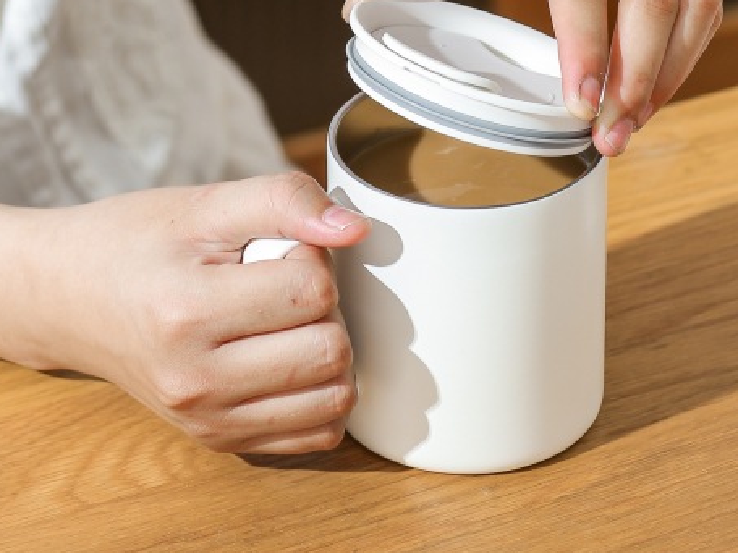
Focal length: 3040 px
The estimated depth of the mug rim from the camera is 38.0 in.
The mug lid appears at a camera distance of 37.9 in.
The distance from the camera to the white mug at (466, 259) is 36.8 in.
A string stretched from the white mug at (466, 259) to the mug rim at (445, 135) would measure 1.9 in.
